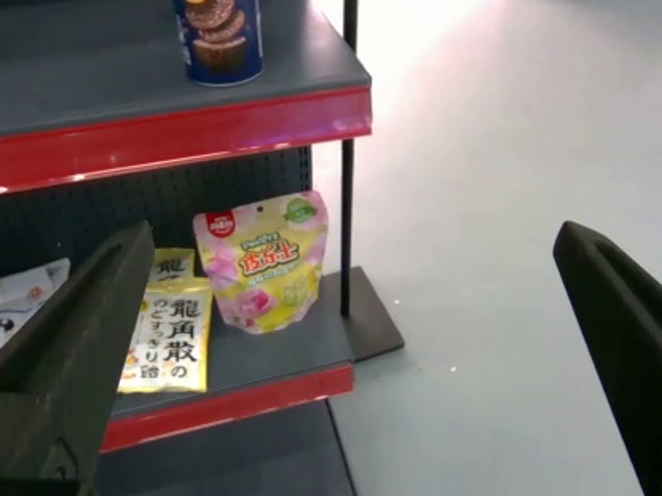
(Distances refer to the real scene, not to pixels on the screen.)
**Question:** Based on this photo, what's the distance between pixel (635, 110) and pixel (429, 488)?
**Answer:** 2.07 m

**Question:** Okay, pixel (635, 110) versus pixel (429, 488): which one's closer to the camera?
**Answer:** pixel (429, 488)

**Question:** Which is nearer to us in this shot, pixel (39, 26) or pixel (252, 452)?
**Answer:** pixel (39, 26)

